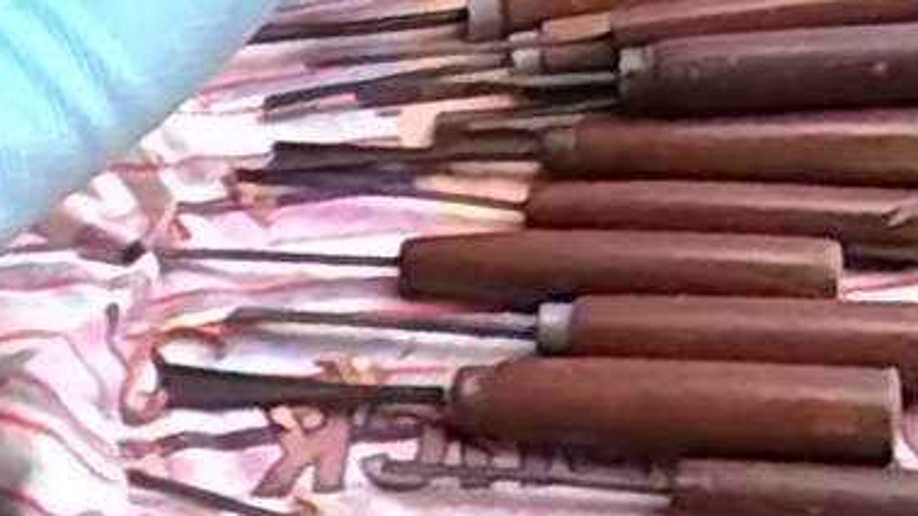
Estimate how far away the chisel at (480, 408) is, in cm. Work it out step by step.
Endpoints: (164, 403), (899, 413)
Real size ≈ 17.3 cm
Size in the image = sqrt((899 - 164)^2 + (413 - 403)^2) = 735 px
Focal length ≈ 1690 px
Depth = focal length * real size / size in the image = 1690 * 17.3 / 735 = 39.8 cm
